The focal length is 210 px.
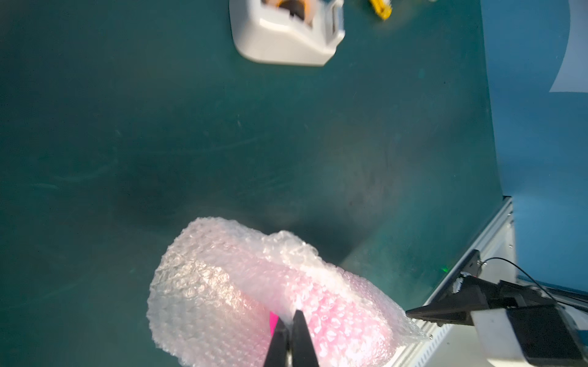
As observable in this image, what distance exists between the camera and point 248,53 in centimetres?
20.7

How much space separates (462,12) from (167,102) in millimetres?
526

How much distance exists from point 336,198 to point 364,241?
0.09 meters

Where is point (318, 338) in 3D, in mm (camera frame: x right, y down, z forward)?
(15, 81, 119)

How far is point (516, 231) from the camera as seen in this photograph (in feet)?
1.95

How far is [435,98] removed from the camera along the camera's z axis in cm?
37.0

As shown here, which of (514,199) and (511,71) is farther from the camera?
(514,199)

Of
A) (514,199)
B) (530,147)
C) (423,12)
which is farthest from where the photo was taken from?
(514,199)

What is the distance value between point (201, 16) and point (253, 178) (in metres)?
0.15

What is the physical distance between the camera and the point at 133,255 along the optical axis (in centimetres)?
19.1

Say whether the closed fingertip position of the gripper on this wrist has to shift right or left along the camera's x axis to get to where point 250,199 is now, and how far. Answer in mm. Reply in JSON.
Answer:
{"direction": "left", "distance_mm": 47}

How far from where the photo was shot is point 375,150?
315 mm

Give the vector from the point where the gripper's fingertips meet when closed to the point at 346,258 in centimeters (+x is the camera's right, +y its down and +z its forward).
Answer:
(8.3, 5.1, 21.6)

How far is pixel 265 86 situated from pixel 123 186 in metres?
0.17

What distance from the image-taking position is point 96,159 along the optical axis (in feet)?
0.56

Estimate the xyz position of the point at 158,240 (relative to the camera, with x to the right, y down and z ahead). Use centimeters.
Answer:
(-12.9, 4.8, 19.8)

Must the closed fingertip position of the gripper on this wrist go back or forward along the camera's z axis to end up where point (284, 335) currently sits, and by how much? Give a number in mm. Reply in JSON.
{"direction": "back", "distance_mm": 20}

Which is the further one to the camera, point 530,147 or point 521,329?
point 530,147

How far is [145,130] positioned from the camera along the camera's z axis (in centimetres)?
18.5

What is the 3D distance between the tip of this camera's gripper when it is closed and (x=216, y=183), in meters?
0.15

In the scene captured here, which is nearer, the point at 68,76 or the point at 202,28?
the point at 68,76

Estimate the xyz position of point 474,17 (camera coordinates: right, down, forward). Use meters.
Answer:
(0.355, -0.310, 0.398)

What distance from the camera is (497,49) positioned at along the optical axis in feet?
1.42

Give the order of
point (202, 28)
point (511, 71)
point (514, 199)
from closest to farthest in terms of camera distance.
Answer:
point (202, 28), point (511, 71), point (514, 199)

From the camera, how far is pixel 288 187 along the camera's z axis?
25.5 cm

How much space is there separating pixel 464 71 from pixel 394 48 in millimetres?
203

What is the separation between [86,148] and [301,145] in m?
0.20
